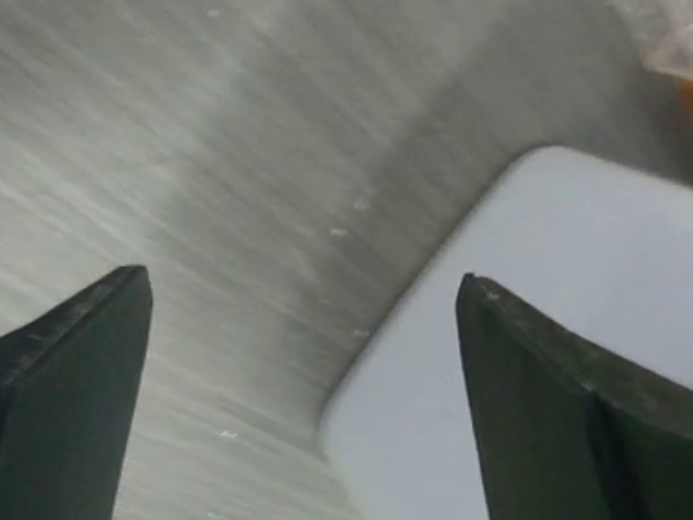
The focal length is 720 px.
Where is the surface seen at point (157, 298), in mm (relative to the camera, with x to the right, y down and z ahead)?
(-72, 14, 272)

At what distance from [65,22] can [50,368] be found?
6.11 inches

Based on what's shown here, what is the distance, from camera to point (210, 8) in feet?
0.763

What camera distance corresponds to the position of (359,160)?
0.289 m

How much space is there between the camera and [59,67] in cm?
21.8

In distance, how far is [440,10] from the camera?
0.276m

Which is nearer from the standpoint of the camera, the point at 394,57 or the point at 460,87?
the point at 394,57

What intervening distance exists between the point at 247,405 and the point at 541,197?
156mm

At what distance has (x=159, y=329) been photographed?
0.913 feet

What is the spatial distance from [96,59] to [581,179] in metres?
0.198

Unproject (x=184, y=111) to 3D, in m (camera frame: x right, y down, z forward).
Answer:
(-0.056, -0.052, 0.244)

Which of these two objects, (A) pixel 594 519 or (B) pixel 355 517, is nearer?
(A) pixel 594 519

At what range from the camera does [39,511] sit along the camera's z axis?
0.092 meters

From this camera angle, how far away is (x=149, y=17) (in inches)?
8.83

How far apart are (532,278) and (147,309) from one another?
0.185 meters

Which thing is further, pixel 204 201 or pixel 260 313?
pixel 260 313

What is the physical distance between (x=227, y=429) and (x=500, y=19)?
8.25 inches

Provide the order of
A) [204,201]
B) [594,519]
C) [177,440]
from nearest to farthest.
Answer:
[594,519], [204,201], [177,440]

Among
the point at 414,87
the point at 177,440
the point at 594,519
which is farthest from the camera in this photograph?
the point at 177,440

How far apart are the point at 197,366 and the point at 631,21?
9.77 inches

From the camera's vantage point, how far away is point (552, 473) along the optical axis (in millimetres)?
96

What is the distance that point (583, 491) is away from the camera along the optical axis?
0.086 m

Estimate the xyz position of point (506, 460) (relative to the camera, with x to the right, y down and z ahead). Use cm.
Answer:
(2.5, 3.1, 11.7)
